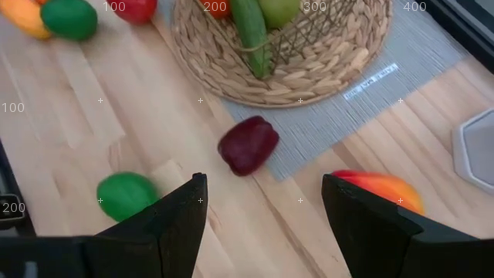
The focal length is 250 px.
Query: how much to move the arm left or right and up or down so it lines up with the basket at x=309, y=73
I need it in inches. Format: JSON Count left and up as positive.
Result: {"left_in": -3.6, "up_in": 0.7}
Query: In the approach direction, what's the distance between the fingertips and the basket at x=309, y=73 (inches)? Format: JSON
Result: {"estimate_in": 12.1}
